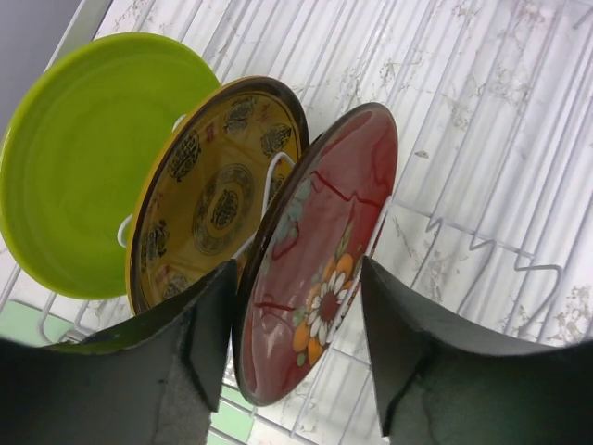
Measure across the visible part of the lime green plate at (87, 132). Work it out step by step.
Real size ≈ 12.3 cm
Edges: (35, 278), (145, 34)
Size in pixels = √((145 − 35)² + (278 − 34)²) = 268 px
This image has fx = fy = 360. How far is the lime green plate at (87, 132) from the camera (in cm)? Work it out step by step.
Depth = focal length × real size ÷ size in pixels = 360 × 12.3 ÷ 268 = 16.5 cm
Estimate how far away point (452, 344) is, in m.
0.065
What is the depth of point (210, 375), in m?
0.105
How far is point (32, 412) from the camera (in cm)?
4.2
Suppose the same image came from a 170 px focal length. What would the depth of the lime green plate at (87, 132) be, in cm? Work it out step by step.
Depth = focal length × real size ÷ size in pixels = 170 × 12.3 ÷ 268 = 7.8 cm
